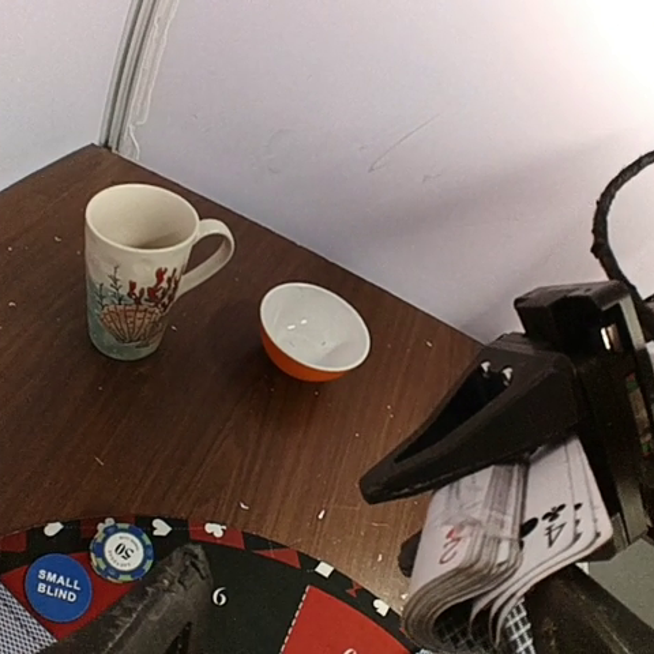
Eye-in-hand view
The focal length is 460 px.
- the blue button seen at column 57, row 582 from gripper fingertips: 27.3 centimeters.
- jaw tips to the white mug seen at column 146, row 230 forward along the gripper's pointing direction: 30.2 centimeters.
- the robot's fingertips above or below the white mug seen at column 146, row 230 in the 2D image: Below.
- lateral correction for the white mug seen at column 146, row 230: Left.
